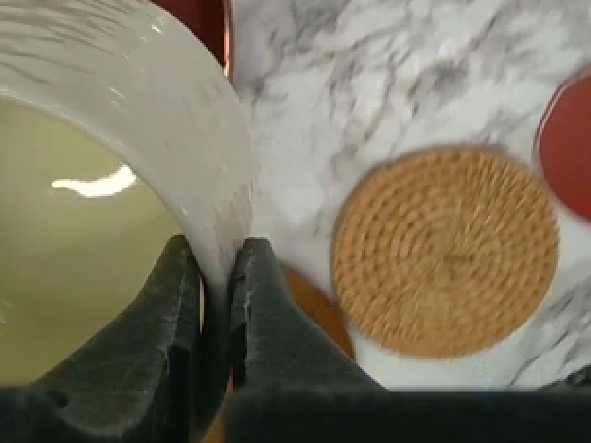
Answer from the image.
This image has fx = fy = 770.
[request] To centre the woven tan coaster at (x=446, y=232) in the shot, which way should the camera pan, left or right?
[reply] right
[request] From which side should air be blown at the woven tan coaster at (x=446, y=232) to move it away from the photo's middle, right or left?
[reply] left
